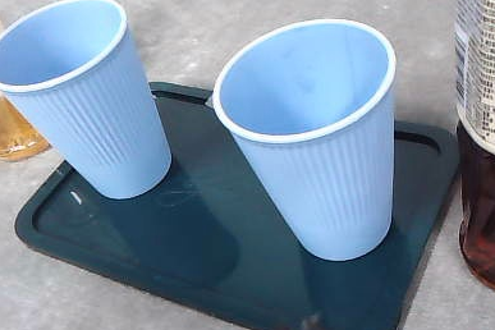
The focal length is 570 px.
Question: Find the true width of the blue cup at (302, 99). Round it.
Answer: 3in

